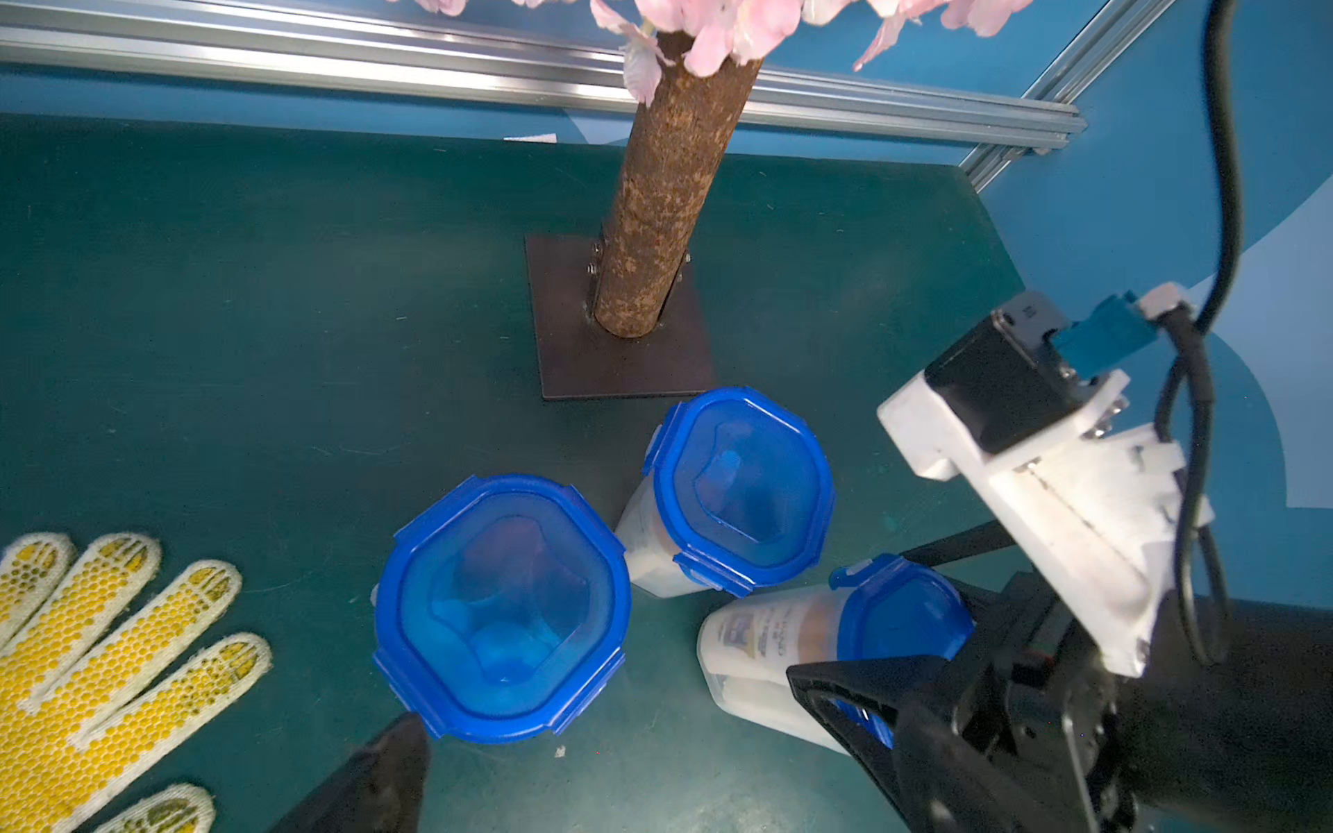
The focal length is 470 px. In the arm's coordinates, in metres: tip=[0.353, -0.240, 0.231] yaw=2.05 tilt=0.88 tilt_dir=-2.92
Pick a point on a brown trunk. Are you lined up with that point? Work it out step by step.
Brown trunk: pixel (671, 187)
Where the gripper would land if lowered vertically: (593, 691)
Gap right in the image ≈ 0.032 m
Gap up in the image ≈ 0.227 m
Image right, in the arm's axes = (cos(yaw), sin(yaw)) = (cos(2.05), sin(2.05)) = (-0.461, 0.887)
Image up, in the arm's axes = (-sin(yaw), cos(yaw)) = (-0.887, -0.461)
Move = gap right × image right + gap up × image up = 0.032 × (-0.461, 0.887) + 0.227 × (-0.887, -0.461) = (-0.216, -0.076) m
Target = tip + move = (0.353, -0.240) + (-0.216, -0.076) = (0.137, -0.316) m
Length of the move = √((-0.216)² + (-0.076)²) = 0.229 m
Lined up (within 0.02 m)? 0.229 ≥ 0.02, so no
